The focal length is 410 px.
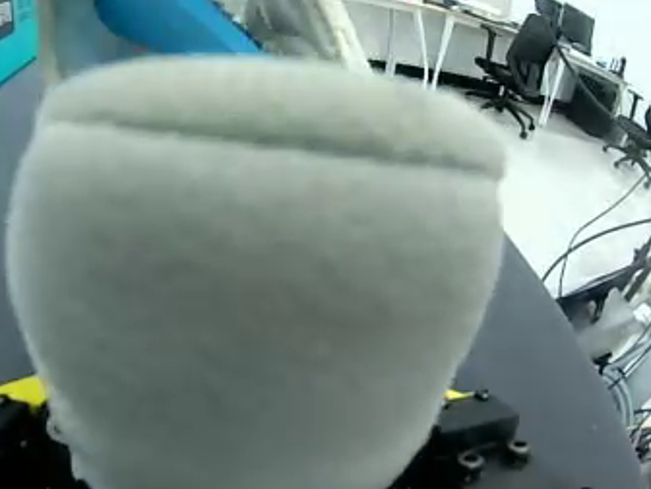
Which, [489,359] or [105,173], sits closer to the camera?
[105,173]

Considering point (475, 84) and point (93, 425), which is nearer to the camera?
point (93, 425)

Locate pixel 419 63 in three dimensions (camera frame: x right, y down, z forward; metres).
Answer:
(0.905, -1.553, 3.309)

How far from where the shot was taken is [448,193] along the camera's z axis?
0.05m

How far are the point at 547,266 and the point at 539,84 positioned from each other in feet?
5.49

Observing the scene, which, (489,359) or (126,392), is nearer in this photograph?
(126,392)

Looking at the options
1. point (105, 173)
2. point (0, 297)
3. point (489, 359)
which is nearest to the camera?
point (105, 173)

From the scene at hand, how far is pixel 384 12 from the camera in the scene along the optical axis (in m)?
2.96

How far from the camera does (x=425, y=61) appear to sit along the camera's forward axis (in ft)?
9.47

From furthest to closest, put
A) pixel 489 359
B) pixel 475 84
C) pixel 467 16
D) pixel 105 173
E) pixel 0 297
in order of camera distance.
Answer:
pixel 475 84
pixel 467 16
pixel 489 359
pixel 0 297
pixel 105 173

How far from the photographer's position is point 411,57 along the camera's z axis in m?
3.27

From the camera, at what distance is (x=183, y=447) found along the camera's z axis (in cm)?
5.2

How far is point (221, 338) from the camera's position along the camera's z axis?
0.147 ft

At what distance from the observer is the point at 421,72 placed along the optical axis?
11.025 feet

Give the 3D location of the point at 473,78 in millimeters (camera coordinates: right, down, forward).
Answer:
(1422, -1439, 3334)

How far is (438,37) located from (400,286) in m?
3.44

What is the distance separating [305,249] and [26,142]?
0.28 meters

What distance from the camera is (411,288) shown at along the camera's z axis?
0.05 metres

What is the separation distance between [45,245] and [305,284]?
0.099 feet

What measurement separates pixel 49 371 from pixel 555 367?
0.656 feet

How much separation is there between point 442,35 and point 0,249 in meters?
3.36

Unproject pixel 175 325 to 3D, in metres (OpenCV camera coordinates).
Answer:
(-0.017, 0.009, 0.043)

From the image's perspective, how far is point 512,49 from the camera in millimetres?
2402
